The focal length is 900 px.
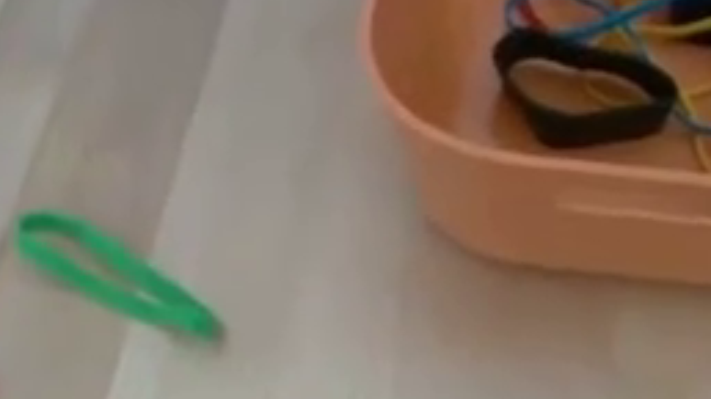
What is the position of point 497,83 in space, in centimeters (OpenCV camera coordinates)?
(4.5, -3.6, 28.9)

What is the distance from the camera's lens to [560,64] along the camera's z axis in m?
0.28

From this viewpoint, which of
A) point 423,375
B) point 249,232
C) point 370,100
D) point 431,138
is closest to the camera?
point 431,138

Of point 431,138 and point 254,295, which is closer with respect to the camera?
point 431,138

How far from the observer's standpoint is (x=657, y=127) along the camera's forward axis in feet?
0.89

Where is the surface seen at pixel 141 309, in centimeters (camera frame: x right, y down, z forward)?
(-6.3, 3.3, 26.3)

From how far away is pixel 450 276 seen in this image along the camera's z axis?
262mm

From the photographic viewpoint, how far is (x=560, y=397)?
0.796 ft

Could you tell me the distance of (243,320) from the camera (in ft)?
0.85

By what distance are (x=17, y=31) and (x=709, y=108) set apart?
232 mm

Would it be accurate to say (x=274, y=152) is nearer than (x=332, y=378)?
No

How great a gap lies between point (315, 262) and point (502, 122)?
0.07 m

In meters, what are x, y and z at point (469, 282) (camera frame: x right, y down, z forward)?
(0.033, 0.025, 0.261)

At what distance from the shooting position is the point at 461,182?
0.21m

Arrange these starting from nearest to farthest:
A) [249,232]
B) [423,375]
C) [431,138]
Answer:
[431,138] → [423,375] → [249,232]

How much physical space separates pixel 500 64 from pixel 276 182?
7.7 cm

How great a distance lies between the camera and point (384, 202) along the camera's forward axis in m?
0.28

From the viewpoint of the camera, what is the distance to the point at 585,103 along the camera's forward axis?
0.925ft

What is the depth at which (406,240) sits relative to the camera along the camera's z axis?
0.27 metres

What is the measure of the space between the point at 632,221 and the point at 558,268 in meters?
0.06

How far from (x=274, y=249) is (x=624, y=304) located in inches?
4.10

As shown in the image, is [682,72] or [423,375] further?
[682,72]

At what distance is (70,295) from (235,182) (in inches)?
2.41
